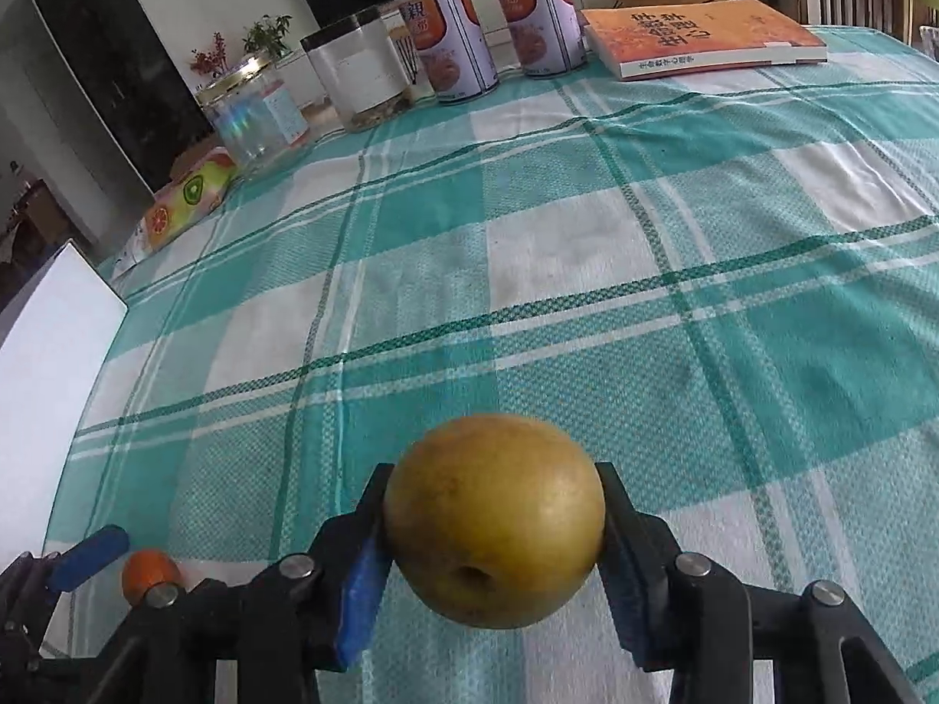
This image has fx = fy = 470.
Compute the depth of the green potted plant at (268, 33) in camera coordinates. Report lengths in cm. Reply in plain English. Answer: The green potted plant at (268, 33) appears at a camera distance of 207.8 centimeters.
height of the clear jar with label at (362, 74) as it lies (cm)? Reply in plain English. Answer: In this pose, the height of the clear jar with label at (362, 74) is 10.2 centimeters.
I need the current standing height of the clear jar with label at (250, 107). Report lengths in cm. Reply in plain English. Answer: As it sits, the clear jar with label at (250, 107) is 11.0 centimeters tall.
